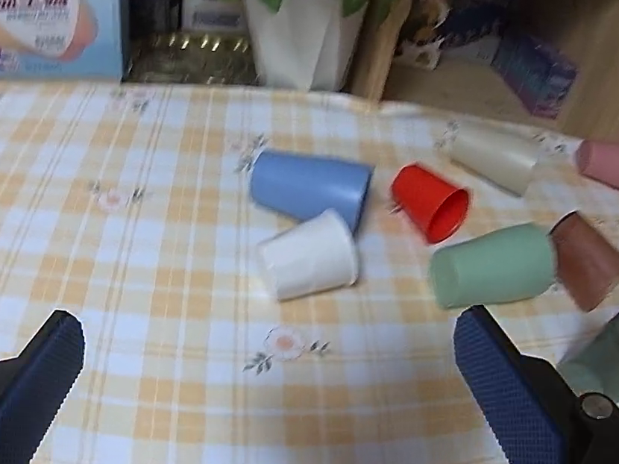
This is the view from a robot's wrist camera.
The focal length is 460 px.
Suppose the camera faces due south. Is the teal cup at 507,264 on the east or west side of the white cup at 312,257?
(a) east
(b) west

b

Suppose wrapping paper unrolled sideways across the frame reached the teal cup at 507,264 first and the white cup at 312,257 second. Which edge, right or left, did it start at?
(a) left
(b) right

b

